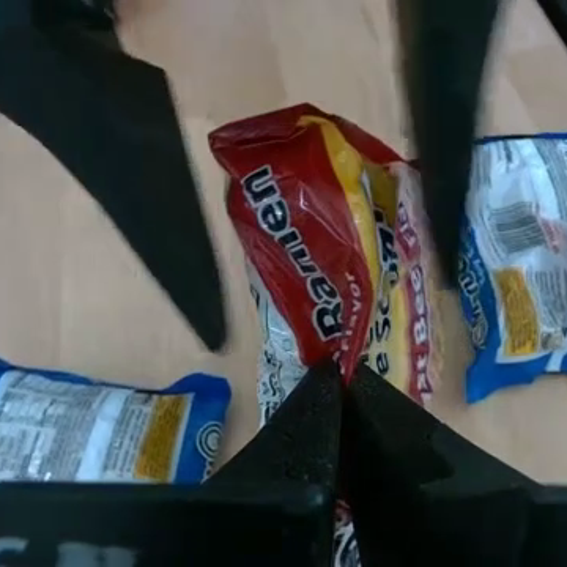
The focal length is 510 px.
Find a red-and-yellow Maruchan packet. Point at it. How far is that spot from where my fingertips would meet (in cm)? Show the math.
Where the fingertips would meet: pixel (333, 377), depth ≈ 11.0 cm
Red-and-yellow Maruchan packet: pixel (322, 194), depth ≈ 10.6 cm
Ahead = object depth − fingertip depth = 10.6 − 11.0 = -0.4 cm
Right of the fingertips ≈ -0.3 cm
Down from the fingertips ≈ -3.9 cm
Total distance = √(ahead² + right² + down²) = √((-0.4)² + (-0.3)² + (-3.9)²) = 3.9 cm
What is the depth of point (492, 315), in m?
0.23
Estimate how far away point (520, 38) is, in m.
0.34
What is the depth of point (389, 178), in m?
0.11
